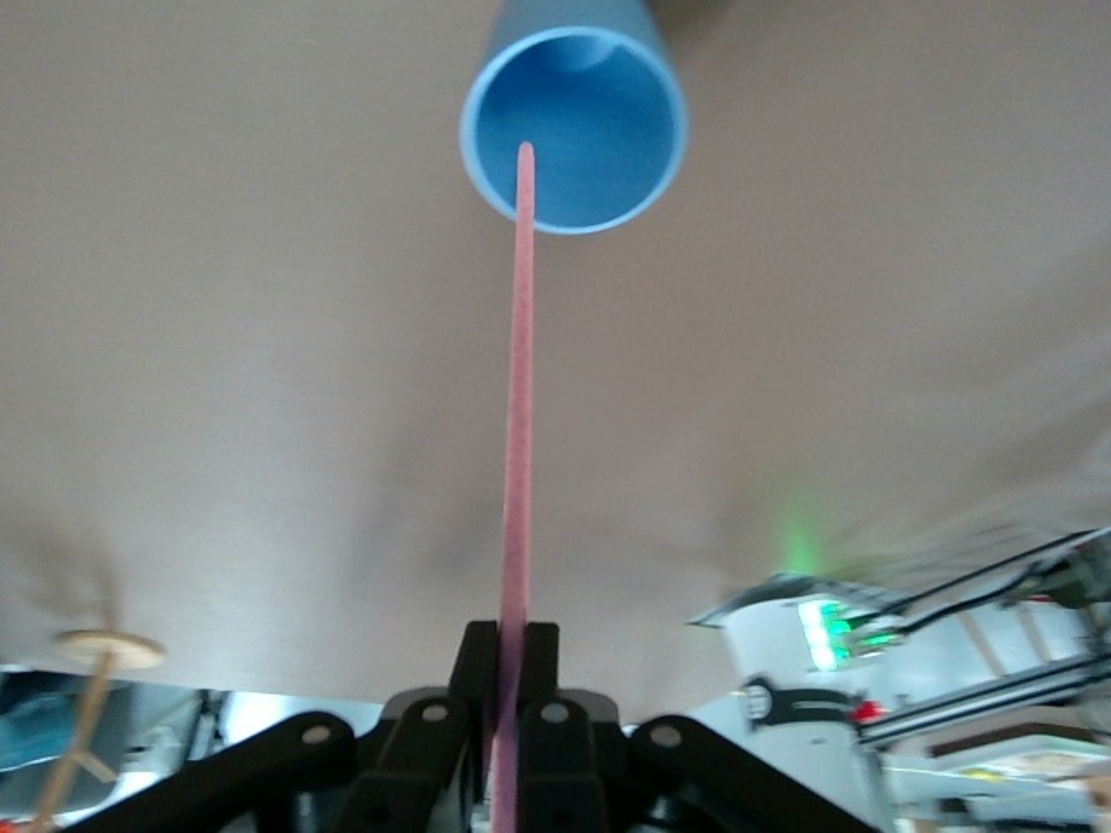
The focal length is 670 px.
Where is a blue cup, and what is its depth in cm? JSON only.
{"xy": [577, 78], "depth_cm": 30.2}
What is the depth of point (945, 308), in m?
0.452
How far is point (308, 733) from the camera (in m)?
0.109
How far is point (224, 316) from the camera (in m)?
0.452
